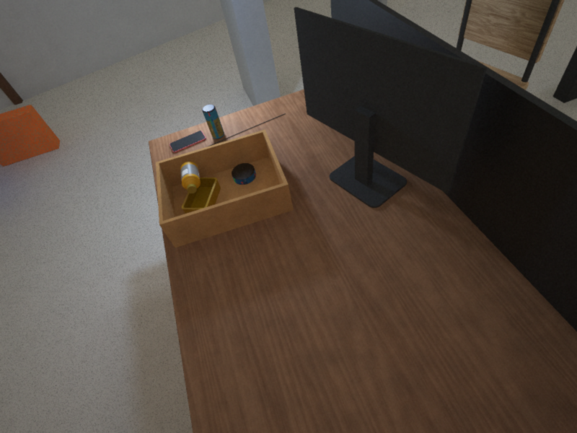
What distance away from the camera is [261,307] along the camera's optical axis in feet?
3.136

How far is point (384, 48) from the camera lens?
82.3cm

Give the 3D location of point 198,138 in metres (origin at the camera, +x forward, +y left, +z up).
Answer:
(1.475, 0.375, 0.324)

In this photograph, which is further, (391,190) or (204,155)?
(204,155)

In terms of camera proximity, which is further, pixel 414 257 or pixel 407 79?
pixel 414 257

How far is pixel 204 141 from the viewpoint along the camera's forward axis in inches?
57.90

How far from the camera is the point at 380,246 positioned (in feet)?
3.359

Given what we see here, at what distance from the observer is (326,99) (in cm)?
111.1

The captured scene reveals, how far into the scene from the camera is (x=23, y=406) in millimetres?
1488

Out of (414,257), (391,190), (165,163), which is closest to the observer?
(414,257)

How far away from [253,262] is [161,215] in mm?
311

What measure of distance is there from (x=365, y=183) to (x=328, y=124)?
0.764ft

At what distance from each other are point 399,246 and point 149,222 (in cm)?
154.2

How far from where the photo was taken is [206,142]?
57.68 inches

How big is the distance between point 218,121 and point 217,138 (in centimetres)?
7.8

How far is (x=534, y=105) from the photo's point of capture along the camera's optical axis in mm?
699

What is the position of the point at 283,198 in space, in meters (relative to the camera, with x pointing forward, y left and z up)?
(1.107, 0.015, 0.058)

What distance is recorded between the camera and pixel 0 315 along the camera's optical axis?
1.800 m

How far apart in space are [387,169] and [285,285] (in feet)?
1.760

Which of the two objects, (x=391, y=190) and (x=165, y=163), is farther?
(x=165, y=163)

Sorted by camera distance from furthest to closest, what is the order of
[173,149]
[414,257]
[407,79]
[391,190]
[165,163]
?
[173,149] → [165,163] → [391,190] → [414,257] → [407,79]

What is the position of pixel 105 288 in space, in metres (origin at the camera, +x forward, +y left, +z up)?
(1.812, 0.938, -0.368)

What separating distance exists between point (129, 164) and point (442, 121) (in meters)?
2.196
